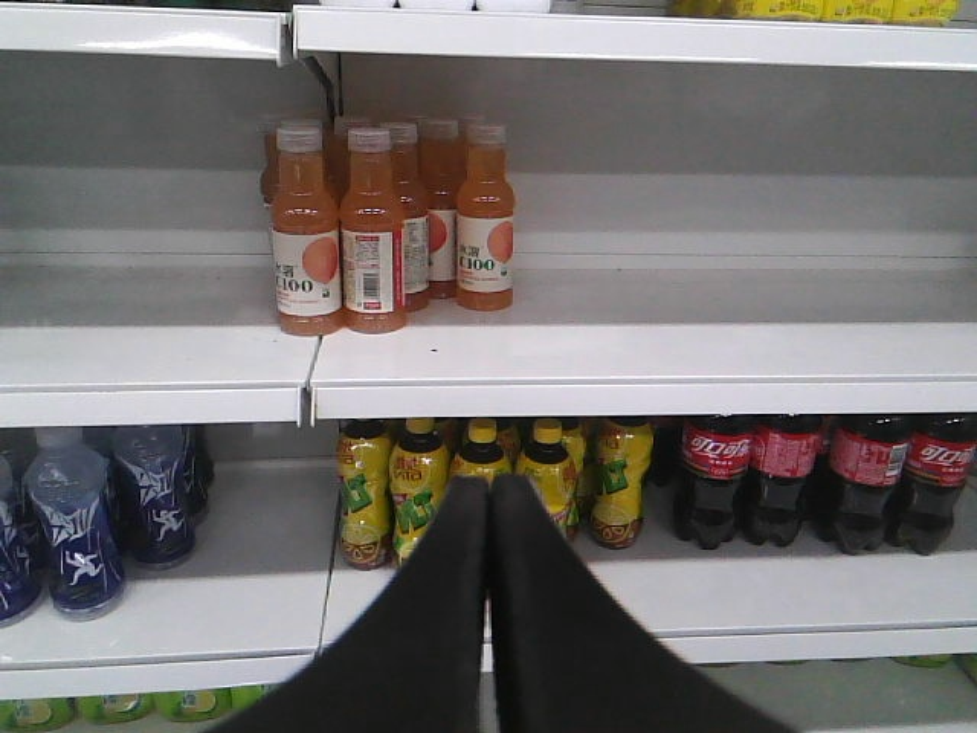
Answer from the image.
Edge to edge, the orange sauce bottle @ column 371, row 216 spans 5.5 centimetres.
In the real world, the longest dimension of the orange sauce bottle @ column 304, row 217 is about 20.1 centimetres.
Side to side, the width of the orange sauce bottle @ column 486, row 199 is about 5.7 centimetres.
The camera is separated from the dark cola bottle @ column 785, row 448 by 88.1 centimetres.
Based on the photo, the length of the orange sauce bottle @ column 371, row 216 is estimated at 19.6 centimetres.
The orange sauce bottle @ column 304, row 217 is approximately 5.9 centimetres in width.
